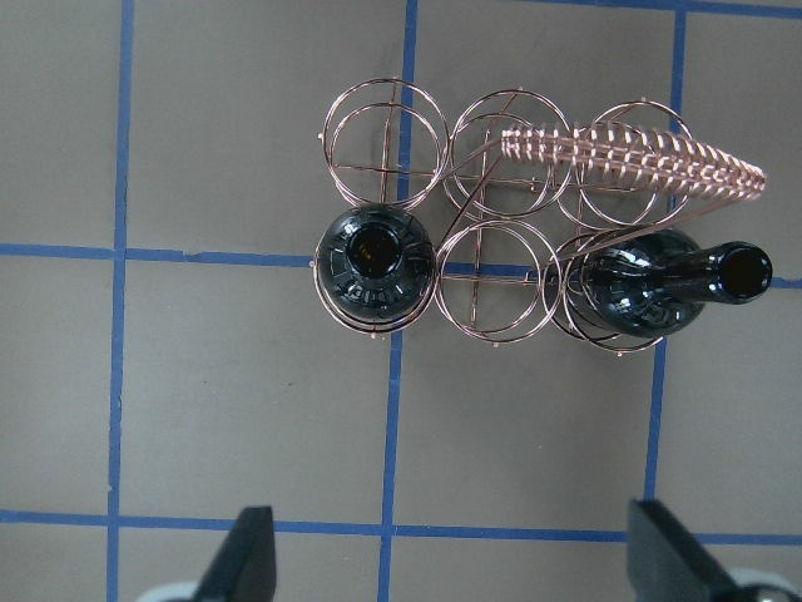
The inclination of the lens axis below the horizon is 86°.
